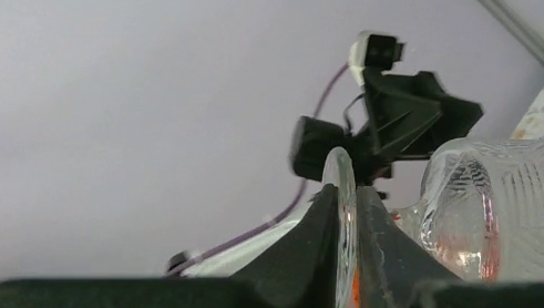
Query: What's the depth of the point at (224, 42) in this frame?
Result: Its depth is about 90 cm.
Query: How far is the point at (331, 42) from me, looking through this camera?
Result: 92 cm.
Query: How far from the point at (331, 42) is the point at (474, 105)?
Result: They're about 53 cm apart.
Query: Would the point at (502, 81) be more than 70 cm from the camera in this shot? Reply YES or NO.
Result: YES.
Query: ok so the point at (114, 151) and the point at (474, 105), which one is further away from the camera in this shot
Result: The point at (114, 151) is the more distant one.
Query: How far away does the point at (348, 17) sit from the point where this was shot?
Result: The point at (348, 17) sits about 92 cm away.
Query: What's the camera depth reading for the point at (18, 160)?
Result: The point at (18, 160) sits about 88 cm away.
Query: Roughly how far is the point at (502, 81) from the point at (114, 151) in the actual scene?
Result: My estimate is 79 cm.
